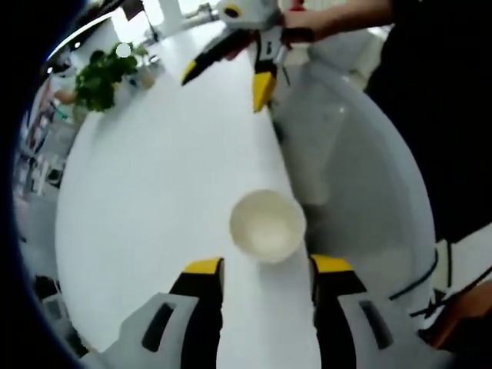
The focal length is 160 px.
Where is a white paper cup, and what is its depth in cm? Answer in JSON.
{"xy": [267, 222], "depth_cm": 16.1}
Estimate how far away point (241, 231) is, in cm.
15.9
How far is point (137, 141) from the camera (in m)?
0.35
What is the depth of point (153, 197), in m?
0.29
